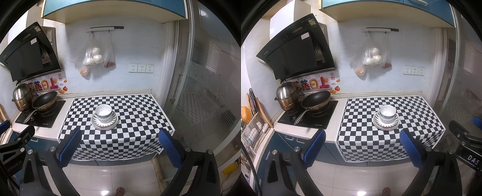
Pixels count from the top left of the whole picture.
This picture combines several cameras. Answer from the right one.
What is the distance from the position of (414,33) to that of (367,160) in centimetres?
130.1

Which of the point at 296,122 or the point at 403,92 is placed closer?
the point at 296,122

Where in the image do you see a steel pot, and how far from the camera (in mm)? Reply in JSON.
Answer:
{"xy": [286, 95], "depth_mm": 701}

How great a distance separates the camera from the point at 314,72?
826 millimetres

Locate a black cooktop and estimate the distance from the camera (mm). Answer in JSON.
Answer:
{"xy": [331, 110], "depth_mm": 871}

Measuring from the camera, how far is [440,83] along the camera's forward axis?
68.9 centimetres

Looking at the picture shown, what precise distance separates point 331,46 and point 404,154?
3.926 feet

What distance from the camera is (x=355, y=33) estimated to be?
65.9 centimetres

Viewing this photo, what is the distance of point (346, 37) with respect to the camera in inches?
27.08

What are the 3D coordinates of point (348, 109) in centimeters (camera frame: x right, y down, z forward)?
(-12.6, 7.1, 86.2)

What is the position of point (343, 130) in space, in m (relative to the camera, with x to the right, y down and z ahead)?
(-0.139, 0.214, 0.652)

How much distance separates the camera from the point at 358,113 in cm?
81.1

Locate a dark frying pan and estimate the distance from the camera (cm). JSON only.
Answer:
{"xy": [316, 100], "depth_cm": 88.8}

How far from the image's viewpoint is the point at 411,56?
29.48 inches

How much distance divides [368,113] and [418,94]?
68.9 centimetres

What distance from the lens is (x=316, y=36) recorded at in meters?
0.486

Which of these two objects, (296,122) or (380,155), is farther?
(380,155)

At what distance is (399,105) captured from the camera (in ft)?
2.808

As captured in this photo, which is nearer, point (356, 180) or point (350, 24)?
point (350, 24)

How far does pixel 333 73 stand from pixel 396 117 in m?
0.735

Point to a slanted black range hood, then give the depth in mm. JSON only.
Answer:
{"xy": [296, 52], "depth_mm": 546}
